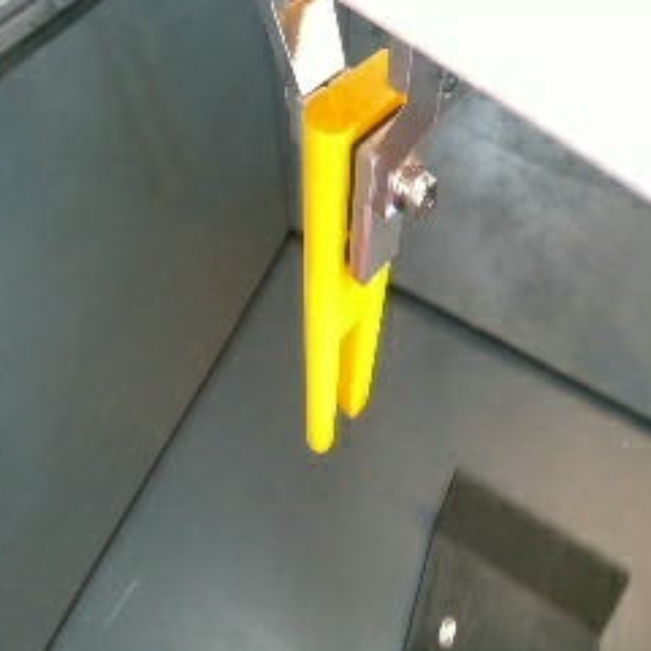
Q1. What is the depth value of the yellow bar at (337, 269)?
(A) 54.1 centimetres
(B) 14.8 centimetres
(C) 7.8 centimetres
(D) 28.3 centimetres
A1. (B) 14.8 centimetres

Q2. Next, the distance between the yellow bar at (337, 269) and the table at (231, 459).
(A) 22.6 centimetres
(B) 46.1 centimetres
(C) 94.2 centimetres
A2. (A) 22.6 centimetres

Q3. What depth would a depth sensor at the camera report for the table at (231, 459)?
(A) 66.5 centimetres
(B) 33.8 centimetres
(C) 131.1 centimetres
A3. (B) 33.8 centimetres

Q4. Quick one: point (522, 364) or point (421, 193), which is farther out from the camera?
(A) point (421, 193)
(B) point (522, 364)
A4. (B) point (522, 364)

Q5. What is the distance between the camera and point (410, 462)?
(A) 80.9 centimetres
(B) 52.7 centimetres
(C) 22.4 centimetres
(D) 34.4 centimetres
A5. (D) 34.4 centimetres

